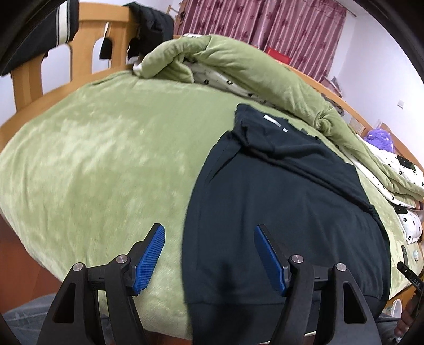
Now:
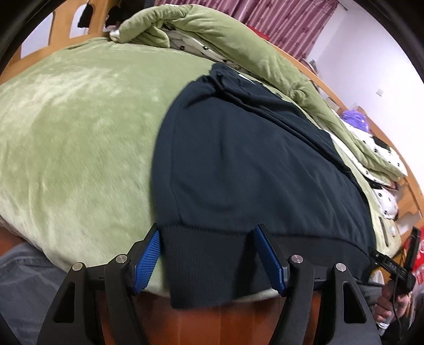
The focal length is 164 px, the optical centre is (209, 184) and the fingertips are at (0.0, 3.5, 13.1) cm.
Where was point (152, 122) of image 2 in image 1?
[179, 203]
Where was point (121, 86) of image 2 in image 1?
[147, 151]
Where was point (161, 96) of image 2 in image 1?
[187, 164]
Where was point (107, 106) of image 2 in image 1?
[136, 181]
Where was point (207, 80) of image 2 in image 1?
[231, 136]
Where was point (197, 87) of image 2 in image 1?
[222, 152]
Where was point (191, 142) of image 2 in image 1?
[216, 225]
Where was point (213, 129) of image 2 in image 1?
[237, 204]
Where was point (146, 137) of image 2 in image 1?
[175, 222]
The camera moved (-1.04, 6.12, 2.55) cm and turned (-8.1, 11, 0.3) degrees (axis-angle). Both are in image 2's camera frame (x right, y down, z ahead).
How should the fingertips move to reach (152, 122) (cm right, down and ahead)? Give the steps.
Match in image 1: (179, 203)
Lens distortion: too large to triangulate
Depth ≈ 15.8 cm
Right of the camera ≈ -6.1 cm
Down from the camera ≈ -6.7 cm
Offset = (right, down, depth) − fingertips = (-6.1, -6.7, 15.8) − (0.0, 3.5, 13.1) = (-6.1, -10.2, 2.7) cm
Between the fingers? no
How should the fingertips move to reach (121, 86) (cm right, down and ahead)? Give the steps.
Match in image 1: (147, 151)
Lens distortion: too large to triangulate
Depth ≈ 18.5 cm
Right of the camera ≈ -13.2 cm
Down from the camera ≈ -14.6 cm
Offset = (right, down, depth) − fingertips = (-13.2, -14.6, 18.5) − (0.0, 3.5, 13.1) = (-13.2, -18.1, 5.4) cm
Between the fingers? no
